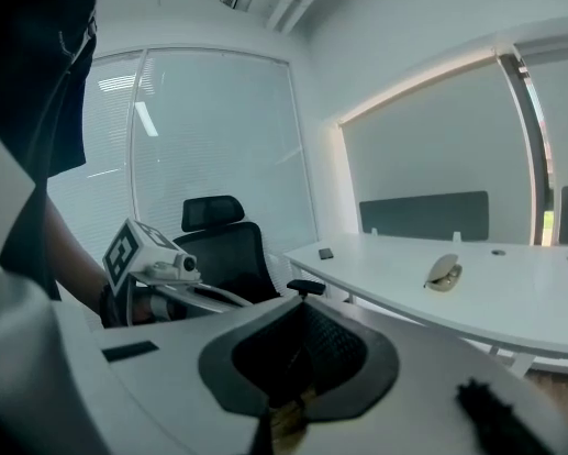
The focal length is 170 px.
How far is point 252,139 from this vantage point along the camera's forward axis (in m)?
1.029

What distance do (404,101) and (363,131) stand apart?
1.281ft

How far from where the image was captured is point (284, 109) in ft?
3.650

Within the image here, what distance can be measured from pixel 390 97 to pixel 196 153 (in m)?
1.330

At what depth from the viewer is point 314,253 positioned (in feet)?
3.273

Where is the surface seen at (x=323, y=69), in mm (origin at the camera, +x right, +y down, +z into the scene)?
(307, -1398, 1077)

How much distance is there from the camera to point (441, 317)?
274 mm

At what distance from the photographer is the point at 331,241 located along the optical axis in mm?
1176

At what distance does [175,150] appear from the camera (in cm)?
83.9

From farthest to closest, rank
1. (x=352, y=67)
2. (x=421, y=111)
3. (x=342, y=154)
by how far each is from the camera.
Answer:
(x=342, y=154), (x=352, y=67), (x=421, y=111)

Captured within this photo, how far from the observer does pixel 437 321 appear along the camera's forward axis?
0.279 metres

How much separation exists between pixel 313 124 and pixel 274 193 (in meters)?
0.700

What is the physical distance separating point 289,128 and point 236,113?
405 millimetres

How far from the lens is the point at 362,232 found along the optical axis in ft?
3.998

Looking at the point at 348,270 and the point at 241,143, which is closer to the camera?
the point at 348,270

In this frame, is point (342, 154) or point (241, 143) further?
point (342, 154)

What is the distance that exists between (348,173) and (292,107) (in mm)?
733

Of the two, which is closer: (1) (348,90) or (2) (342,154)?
(1) (348,90)

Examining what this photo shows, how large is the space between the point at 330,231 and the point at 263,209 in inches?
22.97

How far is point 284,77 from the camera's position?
1.091 m

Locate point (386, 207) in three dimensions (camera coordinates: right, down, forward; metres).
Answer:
(0.640, -0.122, 0.916)

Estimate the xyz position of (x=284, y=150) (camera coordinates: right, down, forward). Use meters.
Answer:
(-0.009, -0.563, 1.135)

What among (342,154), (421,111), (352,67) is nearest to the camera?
(421,111)
